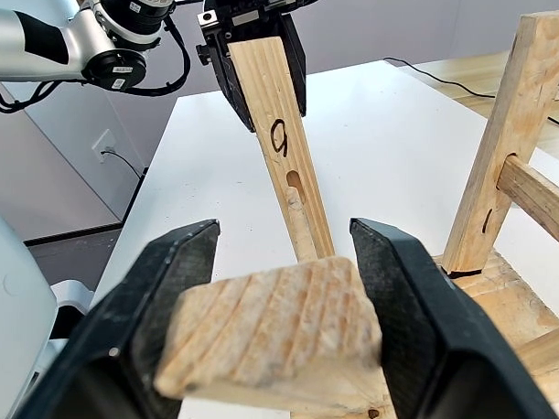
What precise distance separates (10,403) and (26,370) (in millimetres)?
27

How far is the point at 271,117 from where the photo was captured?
7.58 inches

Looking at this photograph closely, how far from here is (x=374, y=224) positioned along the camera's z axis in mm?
88

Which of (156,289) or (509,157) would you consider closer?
(156,289)

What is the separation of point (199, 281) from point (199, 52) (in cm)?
20.2

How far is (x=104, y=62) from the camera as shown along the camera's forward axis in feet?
1.056

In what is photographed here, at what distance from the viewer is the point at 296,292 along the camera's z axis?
67mm

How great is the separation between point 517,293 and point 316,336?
0.300 meters

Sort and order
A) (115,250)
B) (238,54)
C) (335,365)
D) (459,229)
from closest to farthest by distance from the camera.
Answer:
(335,365) → (238,54) → (459,229) → (115,250)

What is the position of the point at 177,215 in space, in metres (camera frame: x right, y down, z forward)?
(-0.171, 0.010, 0.462)

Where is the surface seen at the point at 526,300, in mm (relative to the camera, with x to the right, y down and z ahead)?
(230, 85, 254)

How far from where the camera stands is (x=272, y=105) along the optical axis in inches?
7.48

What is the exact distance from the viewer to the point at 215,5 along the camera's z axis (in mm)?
190

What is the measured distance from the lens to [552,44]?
15.8cm

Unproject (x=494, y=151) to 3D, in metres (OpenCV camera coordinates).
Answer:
(0.156, -0.042, 0.203)

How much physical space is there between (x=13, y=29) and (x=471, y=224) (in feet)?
1.571

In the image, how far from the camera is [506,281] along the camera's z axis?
0.887ft

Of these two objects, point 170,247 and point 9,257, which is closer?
point 170,247

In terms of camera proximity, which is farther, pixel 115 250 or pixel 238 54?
pixel 115 250

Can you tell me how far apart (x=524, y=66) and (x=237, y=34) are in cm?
18.6

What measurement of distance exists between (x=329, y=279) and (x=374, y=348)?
0.018 m

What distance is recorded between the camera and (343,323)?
0.206 feet

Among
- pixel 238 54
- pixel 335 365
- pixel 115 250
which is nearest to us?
pixel 335 365
